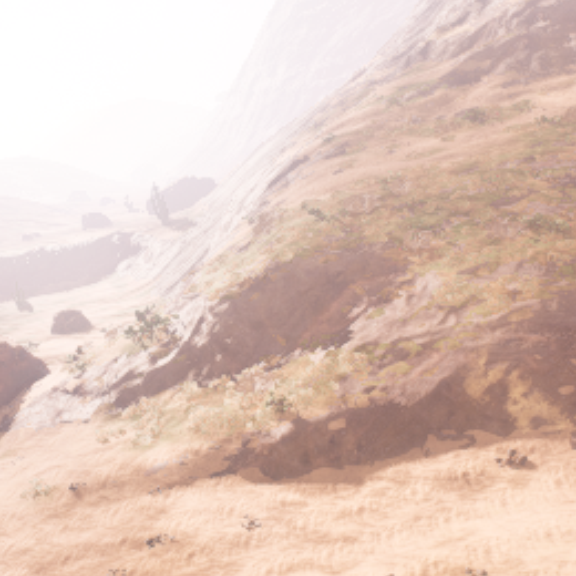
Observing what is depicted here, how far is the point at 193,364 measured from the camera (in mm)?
24610

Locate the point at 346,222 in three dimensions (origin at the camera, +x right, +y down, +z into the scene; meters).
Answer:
(2.07, -2.60, 28.54)

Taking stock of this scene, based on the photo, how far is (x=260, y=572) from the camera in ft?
51.3

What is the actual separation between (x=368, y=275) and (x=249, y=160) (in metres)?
49.7

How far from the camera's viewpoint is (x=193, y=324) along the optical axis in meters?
26.0

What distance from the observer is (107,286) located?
215ft

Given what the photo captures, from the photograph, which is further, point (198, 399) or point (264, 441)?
point (198, 399)

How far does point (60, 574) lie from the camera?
16242mm

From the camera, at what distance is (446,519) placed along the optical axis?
56.1 ft

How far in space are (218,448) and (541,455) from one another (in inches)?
323

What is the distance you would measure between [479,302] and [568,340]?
2.70 m

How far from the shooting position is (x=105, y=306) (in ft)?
178

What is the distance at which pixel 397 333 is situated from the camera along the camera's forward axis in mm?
22984

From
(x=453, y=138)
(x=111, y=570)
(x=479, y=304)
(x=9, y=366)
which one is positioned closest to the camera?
(x=111, y=570)

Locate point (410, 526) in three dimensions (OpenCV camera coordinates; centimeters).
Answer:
(255, 526, 1693)

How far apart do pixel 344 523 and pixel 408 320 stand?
311 inches

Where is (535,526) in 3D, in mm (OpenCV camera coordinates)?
(4969, 4951, 16466)

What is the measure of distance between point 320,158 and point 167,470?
2266 centimetres

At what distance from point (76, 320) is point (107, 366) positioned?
2207 centimetres

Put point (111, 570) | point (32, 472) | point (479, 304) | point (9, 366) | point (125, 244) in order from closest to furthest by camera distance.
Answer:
point (111, 570) → point (32, 472) → point (479, 304) → point (9, 366) → point (125, 244)

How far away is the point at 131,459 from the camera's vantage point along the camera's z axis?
67.0 feet

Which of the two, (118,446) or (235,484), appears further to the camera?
(118,446)

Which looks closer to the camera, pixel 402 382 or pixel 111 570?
pixel 111 570
